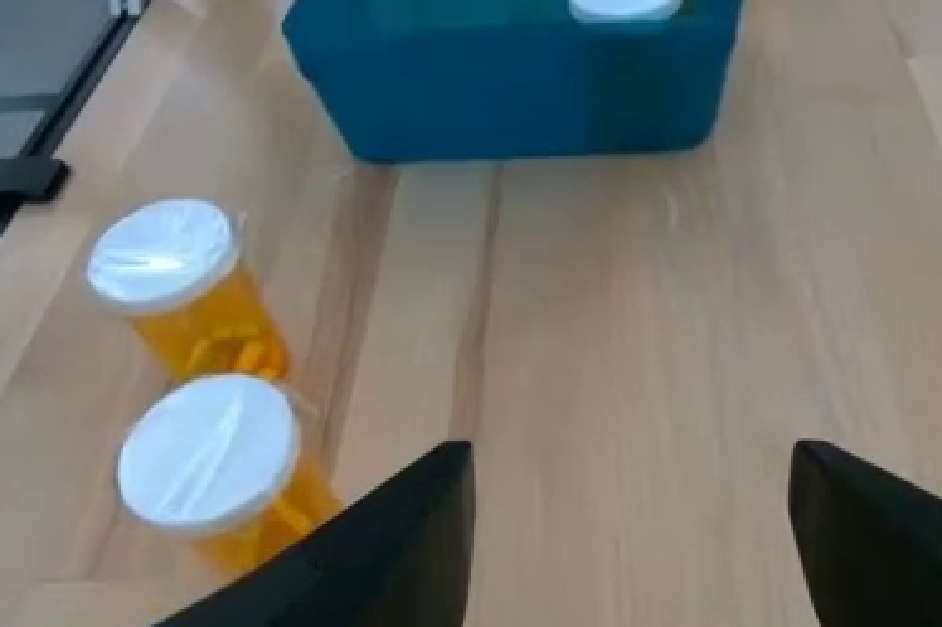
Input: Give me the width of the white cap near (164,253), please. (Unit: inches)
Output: 1.8
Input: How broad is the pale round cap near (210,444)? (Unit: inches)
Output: 1.8
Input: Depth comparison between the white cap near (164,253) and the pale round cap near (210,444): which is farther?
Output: white cap
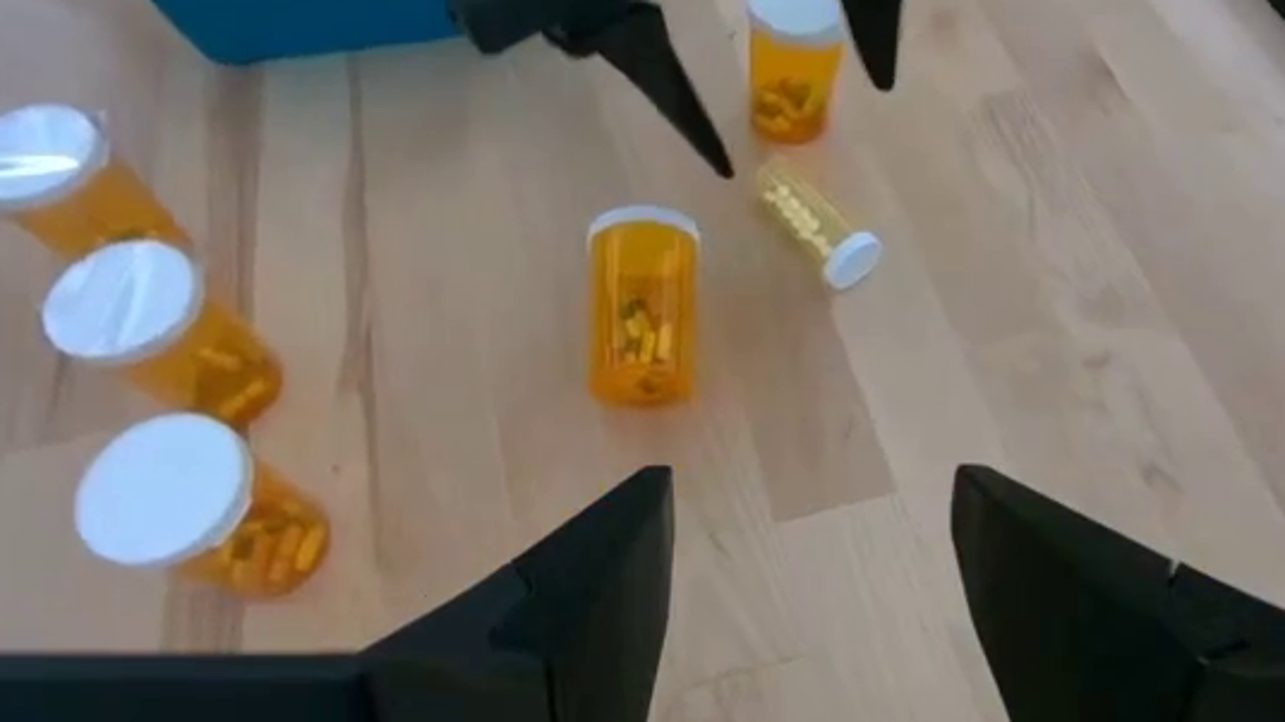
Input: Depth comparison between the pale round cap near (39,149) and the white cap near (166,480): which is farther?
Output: pale round cap
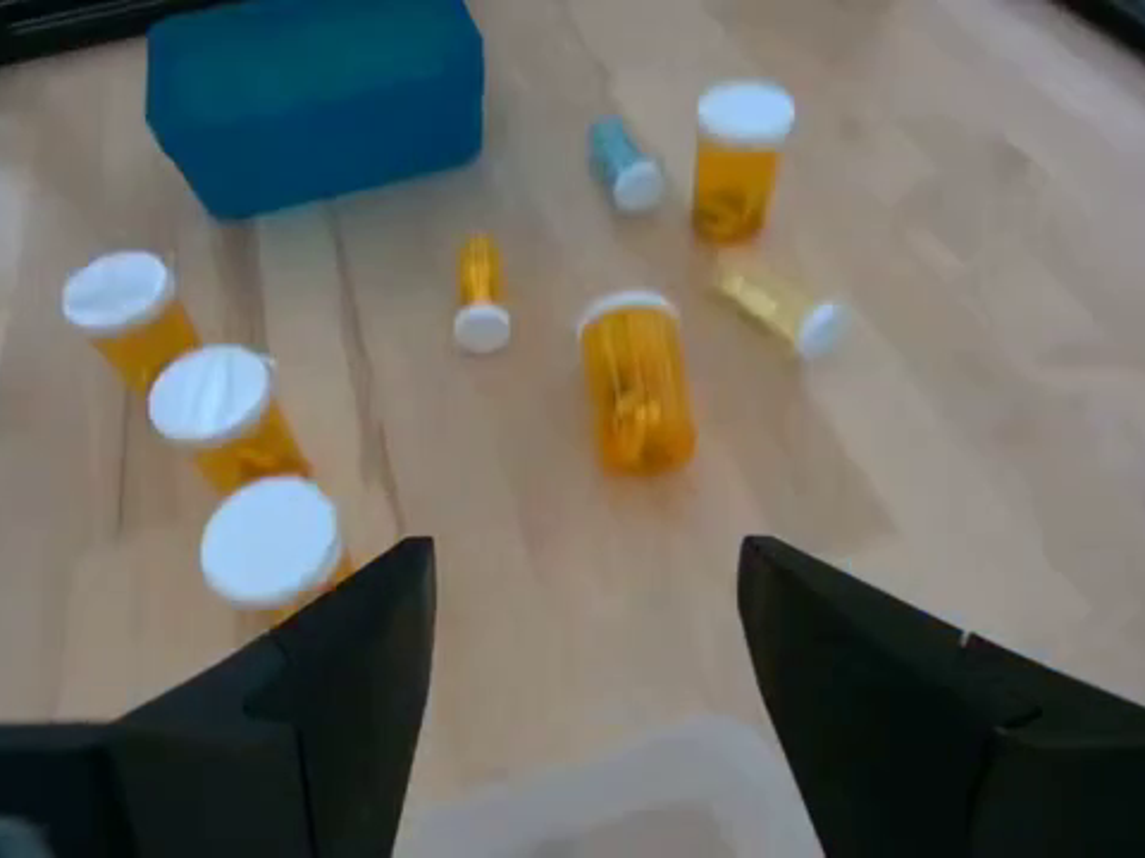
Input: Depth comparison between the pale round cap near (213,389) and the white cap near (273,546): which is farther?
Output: pale round cap
